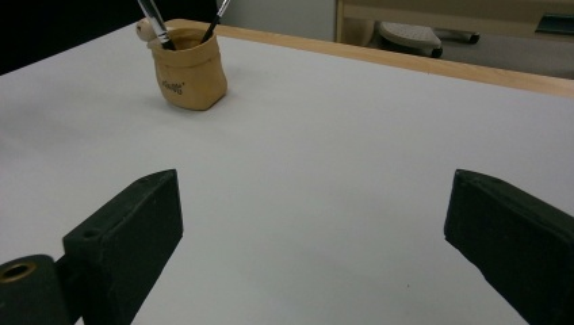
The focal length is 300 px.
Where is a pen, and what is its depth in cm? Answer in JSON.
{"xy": [168, 42], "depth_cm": 33.0}
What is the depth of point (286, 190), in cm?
25.9
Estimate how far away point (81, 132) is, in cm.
34.6
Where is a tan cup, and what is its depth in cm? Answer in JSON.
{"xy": [192, 81], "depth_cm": 33.4}
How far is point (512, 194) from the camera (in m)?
0.069
